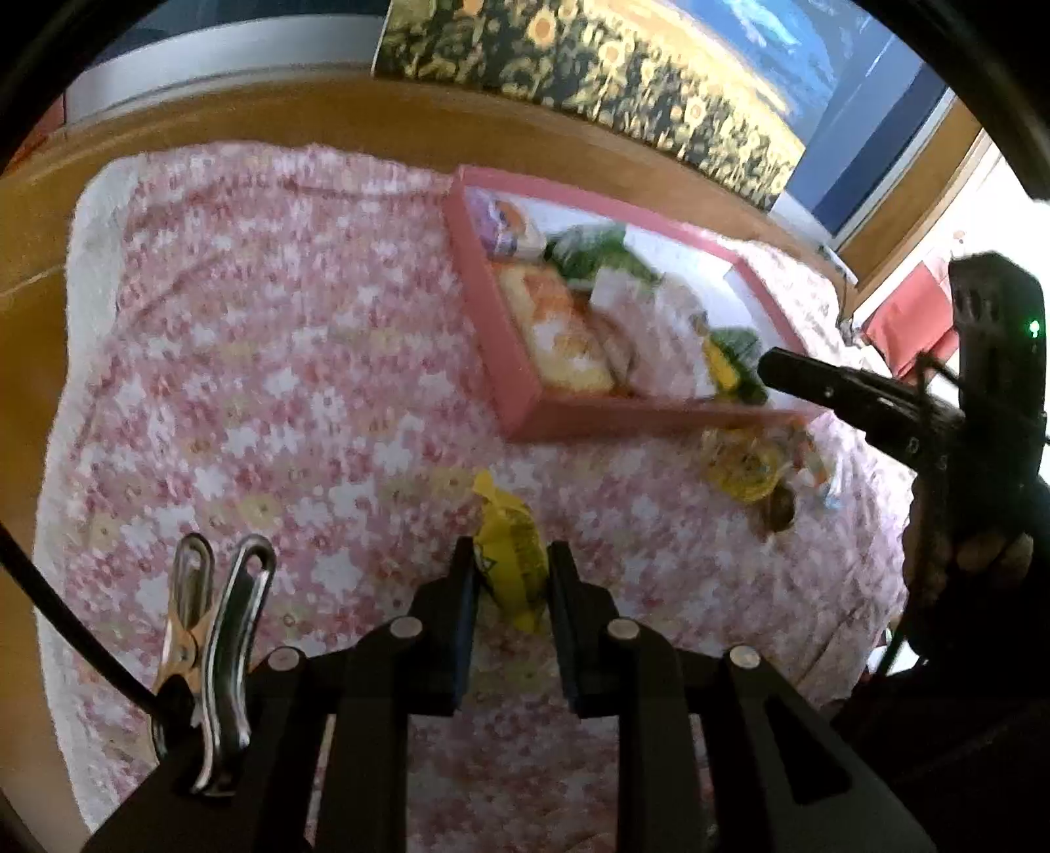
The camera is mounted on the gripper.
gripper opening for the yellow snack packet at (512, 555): 18 mm.
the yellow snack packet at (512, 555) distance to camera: 104 mm.
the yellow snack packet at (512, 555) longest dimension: 50 mm.
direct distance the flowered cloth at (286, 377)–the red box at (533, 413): 88 mm.
